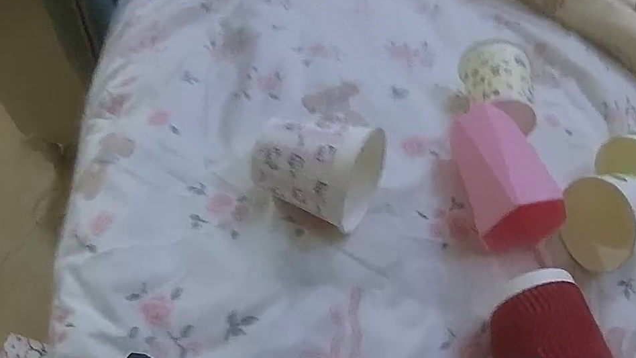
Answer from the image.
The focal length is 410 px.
### In a mirror-image copy of the picture, is the floral-print cup at (316,170) farther left than the small patterned cup at (497,76)?
No.

### Which fits the blank to make this false, closer to or farther from: 'the small patterned cup at (497,76) is ___ the camera than the red ribbed cup at (565,334)'?
Closer to.

### Hauling the floral-print cup at (316,170) over to the small patterned cup at (497,76), which side of the floral-print cup at (316,170) is the leading side, left or right?
Right.

### To remove the red ribbed cup at (565,334) from the shot by discarding one half, right or left, which half goes?
Right.

### Which half of a mirrored copy of this photo contains the plain white cup at (611,217), right or left?
Left.

### With only the camera's flash as light, would the red ribbed cup at (565,334) receive less flash light than the small patterned cup at (497,76)?
No.

